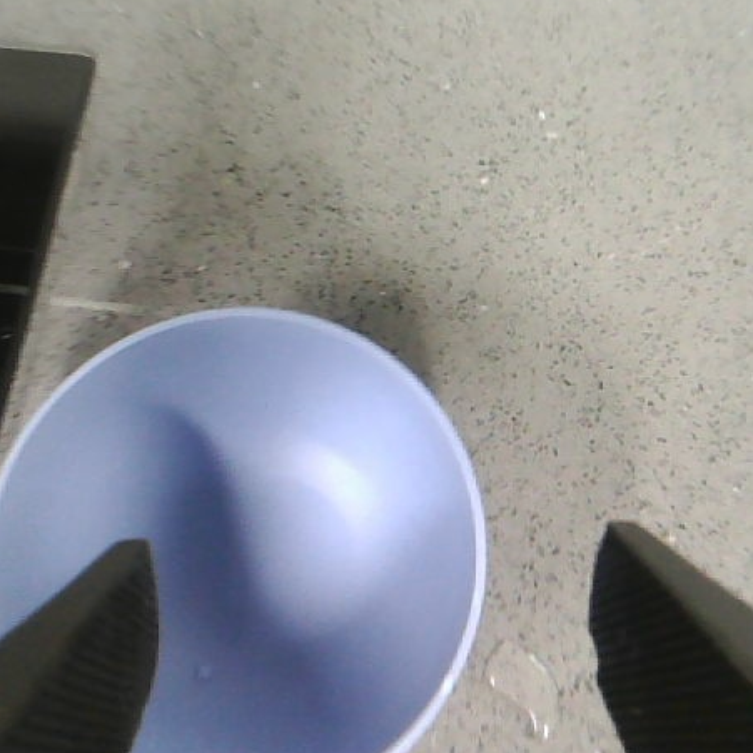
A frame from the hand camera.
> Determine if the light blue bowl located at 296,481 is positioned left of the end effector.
Yes
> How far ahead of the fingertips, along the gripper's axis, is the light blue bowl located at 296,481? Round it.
Approx. 7 in
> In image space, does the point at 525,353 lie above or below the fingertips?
Above
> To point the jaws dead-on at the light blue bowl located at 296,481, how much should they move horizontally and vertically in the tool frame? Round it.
Left 1 in, then down 3 in
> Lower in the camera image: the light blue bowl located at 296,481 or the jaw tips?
The jaw tips
